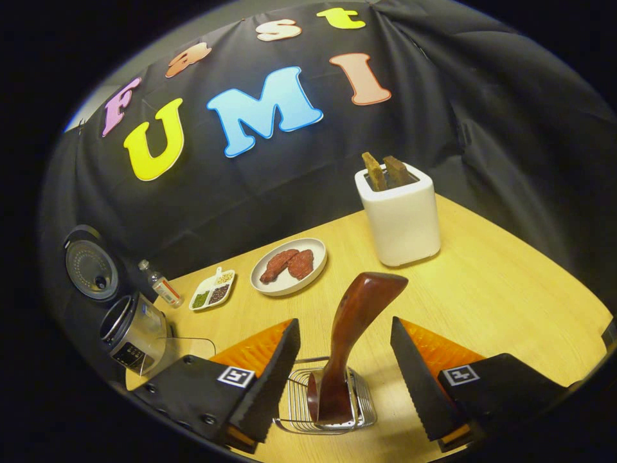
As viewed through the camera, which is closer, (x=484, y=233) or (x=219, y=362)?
(x=219, y=362)

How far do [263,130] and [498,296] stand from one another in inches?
31.17

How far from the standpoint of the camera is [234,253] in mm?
790

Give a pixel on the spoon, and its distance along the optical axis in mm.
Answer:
(353, 334), 115 mm

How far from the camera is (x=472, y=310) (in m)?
0.195

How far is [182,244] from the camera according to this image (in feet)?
2.430

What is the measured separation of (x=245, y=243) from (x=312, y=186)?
1.156ft

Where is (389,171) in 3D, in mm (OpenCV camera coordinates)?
(133, -118, 318)

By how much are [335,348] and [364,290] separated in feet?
0.200

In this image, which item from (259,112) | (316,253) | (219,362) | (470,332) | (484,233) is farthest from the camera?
(259,112)

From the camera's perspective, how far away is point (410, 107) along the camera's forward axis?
59.6 centimetres

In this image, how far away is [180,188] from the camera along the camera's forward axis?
66.0cm

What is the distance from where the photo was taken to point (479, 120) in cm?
43.0

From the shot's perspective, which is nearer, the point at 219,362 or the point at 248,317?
the point at 219,362

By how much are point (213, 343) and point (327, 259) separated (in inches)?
13.72

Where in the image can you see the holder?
(298, 403)

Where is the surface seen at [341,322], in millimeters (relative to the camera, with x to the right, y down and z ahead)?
(18, 64, 115)

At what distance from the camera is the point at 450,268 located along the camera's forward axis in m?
0.279

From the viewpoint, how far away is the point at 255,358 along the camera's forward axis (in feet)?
0.304
